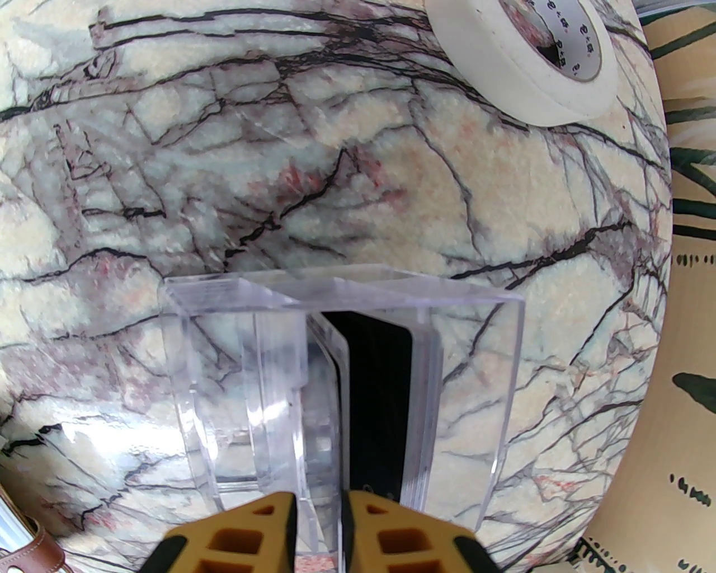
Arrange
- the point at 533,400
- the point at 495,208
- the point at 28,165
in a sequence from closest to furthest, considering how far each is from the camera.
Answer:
1. the point at 28,165
2. the point at 495,208
3. the point at 533,400

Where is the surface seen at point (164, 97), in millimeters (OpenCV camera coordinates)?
(-65, -78, 127)

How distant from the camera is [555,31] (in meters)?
0.149

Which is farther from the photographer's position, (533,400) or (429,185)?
(533,400)

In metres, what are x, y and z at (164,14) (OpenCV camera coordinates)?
(-0.070, -0.122, 0.118)

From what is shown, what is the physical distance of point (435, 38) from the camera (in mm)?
144

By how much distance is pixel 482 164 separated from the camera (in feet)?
0.522

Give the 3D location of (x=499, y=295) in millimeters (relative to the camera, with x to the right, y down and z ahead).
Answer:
(88, 3, 172)

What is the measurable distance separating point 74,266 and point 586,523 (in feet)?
1.618

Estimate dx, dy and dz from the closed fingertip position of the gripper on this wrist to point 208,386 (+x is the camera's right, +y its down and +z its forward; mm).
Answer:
(-51, -7, 62)

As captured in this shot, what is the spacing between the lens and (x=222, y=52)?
12.8 centimetres

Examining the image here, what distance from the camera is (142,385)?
146 millimetres

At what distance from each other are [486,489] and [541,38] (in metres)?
0.287

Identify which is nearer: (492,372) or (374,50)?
(374,50)

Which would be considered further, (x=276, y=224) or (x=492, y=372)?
(x=492, y=372)

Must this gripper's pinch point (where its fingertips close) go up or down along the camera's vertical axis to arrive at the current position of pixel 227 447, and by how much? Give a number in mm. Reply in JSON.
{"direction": "down", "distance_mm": 24}

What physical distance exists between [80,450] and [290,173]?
16.8cm

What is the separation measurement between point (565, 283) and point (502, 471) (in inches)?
4.94

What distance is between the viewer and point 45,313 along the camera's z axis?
13.1 centimetres

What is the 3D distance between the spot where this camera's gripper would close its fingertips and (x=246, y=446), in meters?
0.083

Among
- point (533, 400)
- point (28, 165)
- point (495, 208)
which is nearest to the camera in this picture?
point (28, 165)

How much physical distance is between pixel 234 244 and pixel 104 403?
95mm

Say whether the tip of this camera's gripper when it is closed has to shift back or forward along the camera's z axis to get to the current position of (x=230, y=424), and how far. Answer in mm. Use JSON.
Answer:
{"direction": "forward", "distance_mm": 67}

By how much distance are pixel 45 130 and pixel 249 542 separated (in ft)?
0.562

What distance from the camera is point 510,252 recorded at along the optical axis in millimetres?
170

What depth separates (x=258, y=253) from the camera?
14.7cm

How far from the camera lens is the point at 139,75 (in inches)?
4.81
